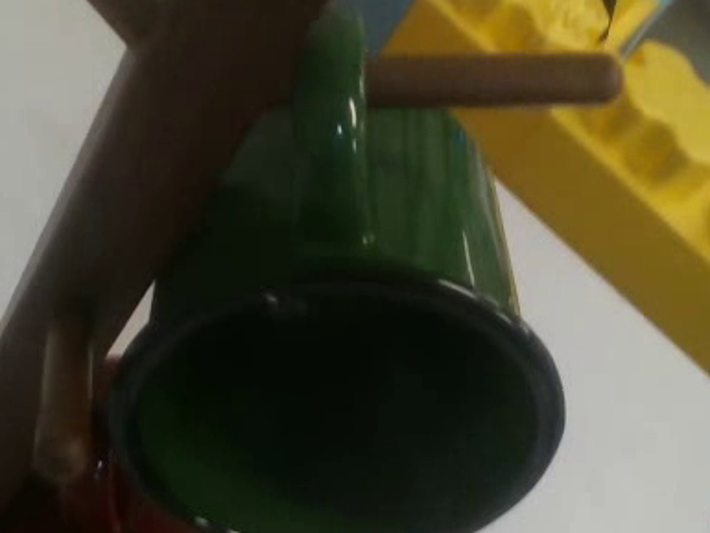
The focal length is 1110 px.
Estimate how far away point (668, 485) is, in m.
0.578
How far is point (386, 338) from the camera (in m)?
0.273
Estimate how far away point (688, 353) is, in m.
0.886
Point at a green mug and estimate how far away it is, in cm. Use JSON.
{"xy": [336, 391], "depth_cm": 27.6}
